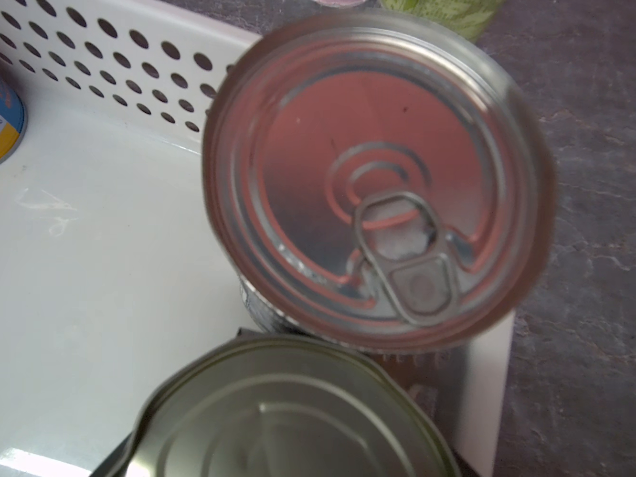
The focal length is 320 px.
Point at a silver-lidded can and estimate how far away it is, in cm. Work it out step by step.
Position in the image: (379, 180)
Opposite edges: (204, 181), (554, 181)
Apparent span = 554 - 204 = 350 px
Real span: about 8.7 cm
Depth = focal length * real span / apparent span = 320 * 8.7 / 350 = 8.0 cm
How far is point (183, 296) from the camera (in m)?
0.178
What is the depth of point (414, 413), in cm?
6.9
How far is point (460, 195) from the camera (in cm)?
8.1
